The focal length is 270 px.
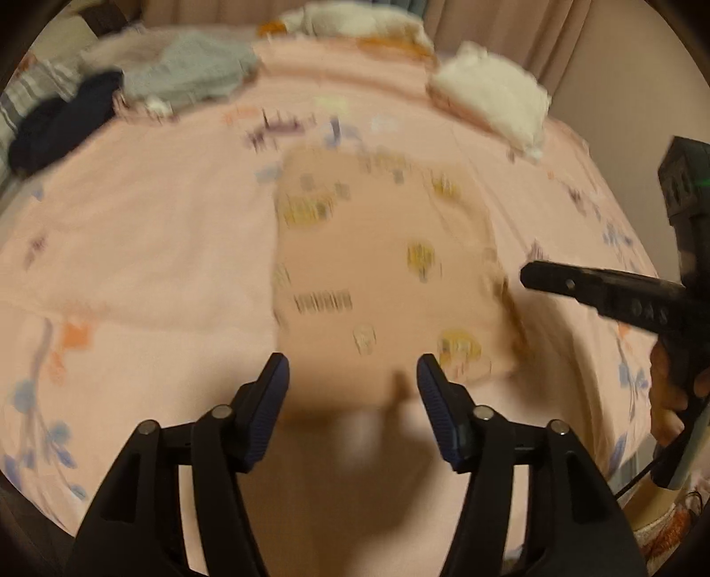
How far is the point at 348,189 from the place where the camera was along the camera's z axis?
194mm

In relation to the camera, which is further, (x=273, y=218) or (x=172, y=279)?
(x=273, y=218)

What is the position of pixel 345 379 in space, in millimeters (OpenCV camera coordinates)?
(-6, 49, 143)

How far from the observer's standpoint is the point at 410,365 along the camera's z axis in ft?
0.504

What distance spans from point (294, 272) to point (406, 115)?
1.347ft

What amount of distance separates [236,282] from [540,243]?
327 mm

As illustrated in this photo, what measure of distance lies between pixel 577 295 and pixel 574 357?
0.108m

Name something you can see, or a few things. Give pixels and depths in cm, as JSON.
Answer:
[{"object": "pink bed sheet", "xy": [147, 249], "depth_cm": 16.7}, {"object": "folded peach garment", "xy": [382, 275], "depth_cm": 17.2}]

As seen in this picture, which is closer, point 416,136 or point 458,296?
point 458,296

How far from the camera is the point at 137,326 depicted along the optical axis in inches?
5.29

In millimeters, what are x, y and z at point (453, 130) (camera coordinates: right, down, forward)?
(182, -297, 417)

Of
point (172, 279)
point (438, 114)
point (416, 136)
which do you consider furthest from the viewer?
point (438, 114)

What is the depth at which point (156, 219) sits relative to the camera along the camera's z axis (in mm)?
184

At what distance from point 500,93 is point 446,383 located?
611 mm

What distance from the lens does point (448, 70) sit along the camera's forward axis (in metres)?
0.407

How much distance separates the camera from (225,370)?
5.31 inches

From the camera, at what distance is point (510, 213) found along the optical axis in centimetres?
29.2

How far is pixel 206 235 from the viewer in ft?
0.611
